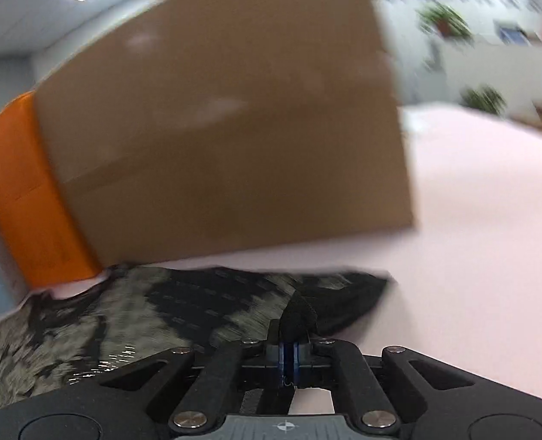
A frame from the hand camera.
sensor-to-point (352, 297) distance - 189 mm.
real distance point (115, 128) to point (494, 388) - 362 mm.
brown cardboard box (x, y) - (225, 134)
